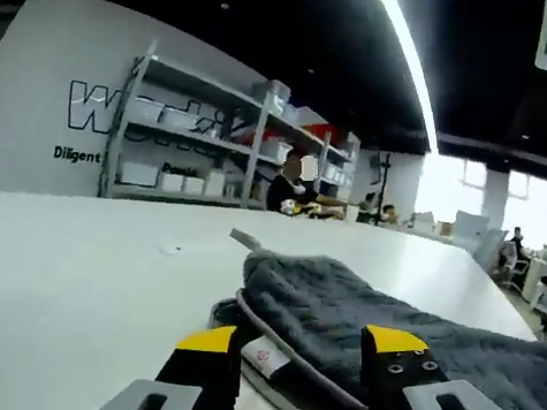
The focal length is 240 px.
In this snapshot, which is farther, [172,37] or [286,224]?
[172,37]

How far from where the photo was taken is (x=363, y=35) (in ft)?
7.076

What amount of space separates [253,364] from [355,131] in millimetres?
5862

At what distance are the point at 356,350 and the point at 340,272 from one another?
5.08 inches

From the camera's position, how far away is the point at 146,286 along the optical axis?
0.239 m

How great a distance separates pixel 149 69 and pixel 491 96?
426.3cm

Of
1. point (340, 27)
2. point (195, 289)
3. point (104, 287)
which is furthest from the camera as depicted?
point (340, 27)

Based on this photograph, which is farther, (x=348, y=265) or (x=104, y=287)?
(x=348, y=265)

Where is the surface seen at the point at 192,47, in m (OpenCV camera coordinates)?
(-1.020, -1.904, 2.404)

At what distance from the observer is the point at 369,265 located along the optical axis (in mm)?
530

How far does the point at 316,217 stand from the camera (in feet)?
4.970

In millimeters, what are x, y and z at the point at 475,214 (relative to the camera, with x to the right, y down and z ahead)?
(4463, 132, 4086)

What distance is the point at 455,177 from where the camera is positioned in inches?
183.67

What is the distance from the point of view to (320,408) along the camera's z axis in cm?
10.5

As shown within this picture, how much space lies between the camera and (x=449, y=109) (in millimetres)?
3210

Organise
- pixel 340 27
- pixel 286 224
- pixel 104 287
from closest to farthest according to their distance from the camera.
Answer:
pixel 104 287 < pixel 286 224 < pixel 340 27

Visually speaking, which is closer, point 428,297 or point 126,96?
point 428,297

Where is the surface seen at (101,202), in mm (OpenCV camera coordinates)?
(-586, -21, 682)

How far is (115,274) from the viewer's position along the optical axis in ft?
0.795

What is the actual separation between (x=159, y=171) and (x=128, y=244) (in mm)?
2400

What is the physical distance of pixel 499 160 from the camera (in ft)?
12.633

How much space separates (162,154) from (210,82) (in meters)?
0.944

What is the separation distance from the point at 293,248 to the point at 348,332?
1.382 ft
